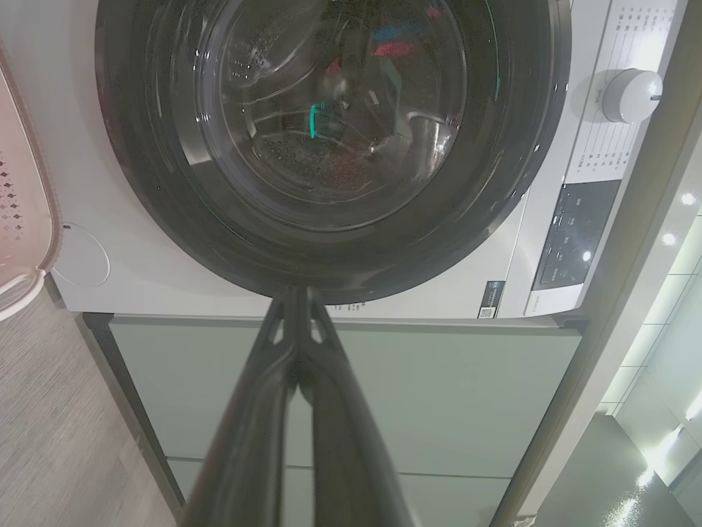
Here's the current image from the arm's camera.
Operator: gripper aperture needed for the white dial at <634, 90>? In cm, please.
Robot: 6.0cm
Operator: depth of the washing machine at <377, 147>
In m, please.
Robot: 0.460m
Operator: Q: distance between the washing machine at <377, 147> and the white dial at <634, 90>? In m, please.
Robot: 0.282m
